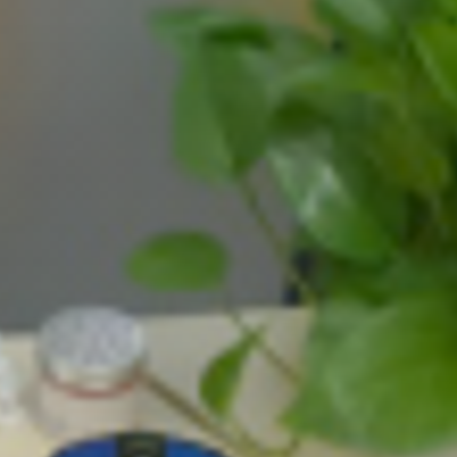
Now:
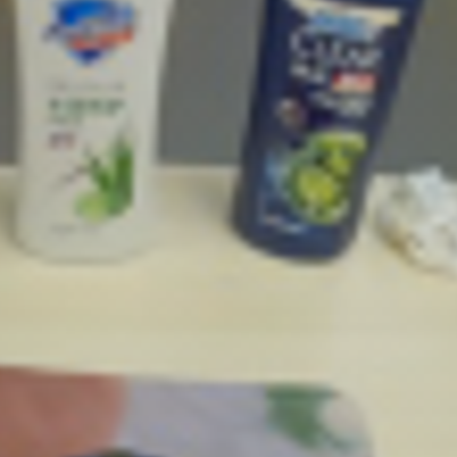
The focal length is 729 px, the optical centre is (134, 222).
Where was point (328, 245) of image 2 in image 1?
out of view
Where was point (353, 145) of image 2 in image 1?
out of view
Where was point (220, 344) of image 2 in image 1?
out of view
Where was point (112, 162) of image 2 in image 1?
out of view
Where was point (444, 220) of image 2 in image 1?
out of view
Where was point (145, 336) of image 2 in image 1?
out of view
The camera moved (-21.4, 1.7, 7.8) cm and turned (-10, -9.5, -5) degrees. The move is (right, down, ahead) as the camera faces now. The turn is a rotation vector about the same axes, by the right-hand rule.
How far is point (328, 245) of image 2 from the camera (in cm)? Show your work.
In image 1: out of view, so can't triangulate
Estimated depth ≈ 40.9 cm
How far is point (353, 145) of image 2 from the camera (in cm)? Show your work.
In image 1: out of view, so can't triangulate
Estimated depth ≈ 36.8 cm
